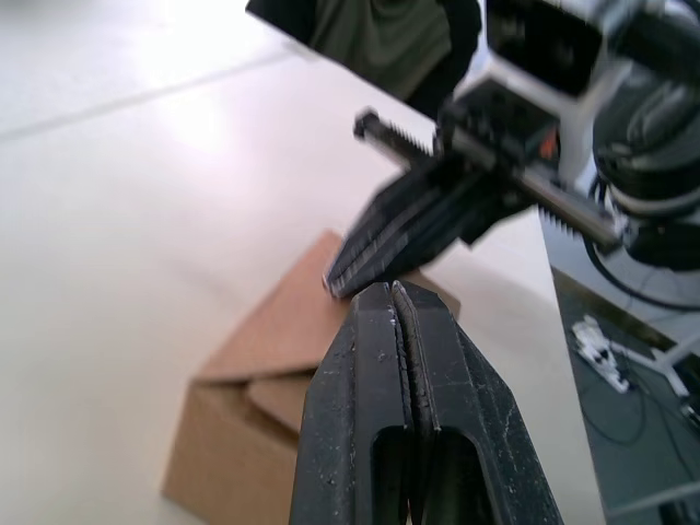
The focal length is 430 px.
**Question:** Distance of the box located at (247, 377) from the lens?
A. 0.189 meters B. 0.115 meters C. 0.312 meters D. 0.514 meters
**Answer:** B

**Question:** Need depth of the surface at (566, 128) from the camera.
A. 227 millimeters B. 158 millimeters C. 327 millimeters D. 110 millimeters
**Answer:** B

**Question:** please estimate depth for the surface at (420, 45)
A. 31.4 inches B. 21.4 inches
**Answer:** A

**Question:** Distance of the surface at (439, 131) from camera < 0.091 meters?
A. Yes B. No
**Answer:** B

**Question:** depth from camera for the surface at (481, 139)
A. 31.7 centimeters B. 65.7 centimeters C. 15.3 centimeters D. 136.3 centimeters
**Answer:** C

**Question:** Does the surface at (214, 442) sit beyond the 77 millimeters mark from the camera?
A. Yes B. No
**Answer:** A

